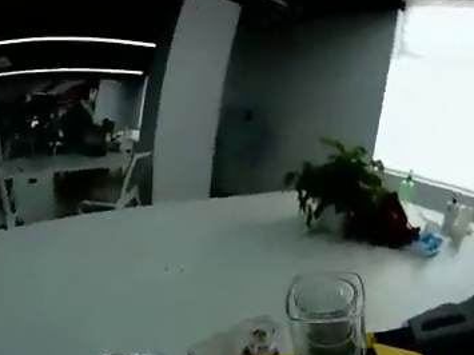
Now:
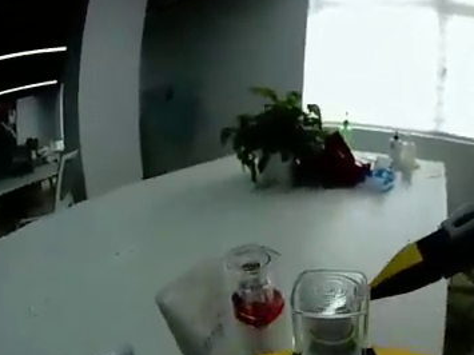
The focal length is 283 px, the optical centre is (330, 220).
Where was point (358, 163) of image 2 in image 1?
[408, 226]
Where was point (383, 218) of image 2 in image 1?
[420, 284]
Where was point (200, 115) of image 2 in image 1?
[276, 141]
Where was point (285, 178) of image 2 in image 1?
[337, 228]
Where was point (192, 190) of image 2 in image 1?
[251, 222]
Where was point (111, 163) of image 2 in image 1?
[181, 168]
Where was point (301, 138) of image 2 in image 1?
[358, 194]
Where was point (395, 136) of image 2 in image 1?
[454, 199]
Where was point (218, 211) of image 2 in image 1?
[268, 250]
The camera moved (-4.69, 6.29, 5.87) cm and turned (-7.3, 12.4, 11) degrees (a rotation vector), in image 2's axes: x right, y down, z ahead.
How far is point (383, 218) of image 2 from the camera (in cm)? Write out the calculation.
Same point in image 1: (420, 284)
Lens distortion: too large to triangulate
Depth by eye ~ 74.0 cm
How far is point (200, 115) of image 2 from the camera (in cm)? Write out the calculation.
Same point in image 1: (276, 141)
Lens distortion: too large to triangulate
Depth by eye ~ 270.1 cm
